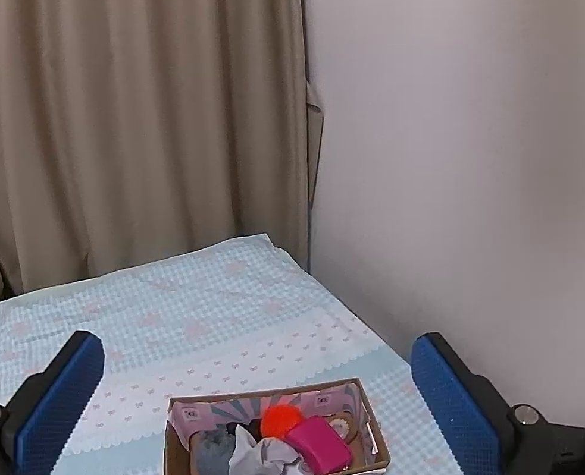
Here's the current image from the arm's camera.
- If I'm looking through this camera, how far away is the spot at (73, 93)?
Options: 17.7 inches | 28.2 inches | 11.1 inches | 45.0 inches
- 28.2 inches
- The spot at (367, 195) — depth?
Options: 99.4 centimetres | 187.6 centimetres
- 99.4 centimetres
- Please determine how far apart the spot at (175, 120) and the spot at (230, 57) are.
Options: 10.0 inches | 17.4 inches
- 10.0 inches
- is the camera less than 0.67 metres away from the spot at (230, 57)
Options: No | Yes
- No
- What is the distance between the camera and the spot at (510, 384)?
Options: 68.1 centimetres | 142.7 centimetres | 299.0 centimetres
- 68.1 centimetres
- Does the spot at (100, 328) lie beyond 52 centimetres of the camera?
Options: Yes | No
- Yes
